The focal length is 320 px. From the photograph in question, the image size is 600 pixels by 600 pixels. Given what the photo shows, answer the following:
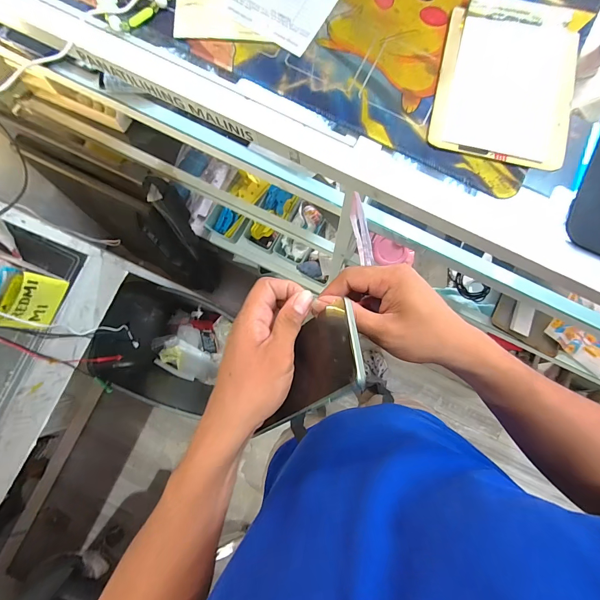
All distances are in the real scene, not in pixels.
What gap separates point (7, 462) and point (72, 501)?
0.890m

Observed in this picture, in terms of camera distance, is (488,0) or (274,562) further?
(488,0)

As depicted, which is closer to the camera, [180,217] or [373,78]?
[373,78]

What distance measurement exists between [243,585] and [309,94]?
419 mm

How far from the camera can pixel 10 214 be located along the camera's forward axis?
0.503m

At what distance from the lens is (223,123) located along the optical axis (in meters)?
0.360

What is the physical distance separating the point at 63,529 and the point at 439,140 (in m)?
1.798

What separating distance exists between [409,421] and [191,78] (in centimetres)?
43.0

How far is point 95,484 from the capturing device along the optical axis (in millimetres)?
1371

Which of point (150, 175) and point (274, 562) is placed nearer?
point (274, 562)

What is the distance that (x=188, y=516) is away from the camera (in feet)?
0.818

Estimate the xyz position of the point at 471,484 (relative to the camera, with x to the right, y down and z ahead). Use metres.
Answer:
(0.125, 0.135, 0.216)

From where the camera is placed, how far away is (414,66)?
1.128 feet

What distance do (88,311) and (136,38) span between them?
0.501 m

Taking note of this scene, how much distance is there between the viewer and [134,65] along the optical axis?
0.362m

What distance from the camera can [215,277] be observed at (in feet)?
4.425

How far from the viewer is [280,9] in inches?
14.14

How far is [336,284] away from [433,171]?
0.163 m

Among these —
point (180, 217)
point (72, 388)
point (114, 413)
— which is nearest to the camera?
point (180, 217)

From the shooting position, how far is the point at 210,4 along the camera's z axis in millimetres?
362

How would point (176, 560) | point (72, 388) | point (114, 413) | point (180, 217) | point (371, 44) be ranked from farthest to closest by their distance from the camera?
1. point (114, 413)
2. point (72, 388)
3. point (180, 217)
4. point (371, 44)
5. point (176, 560)

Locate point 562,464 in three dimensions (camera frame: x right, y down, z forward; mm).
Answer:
(250, 157, 277)

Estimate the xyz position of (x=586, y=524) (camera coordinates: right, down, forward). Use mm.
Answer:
(163, 128, 163)
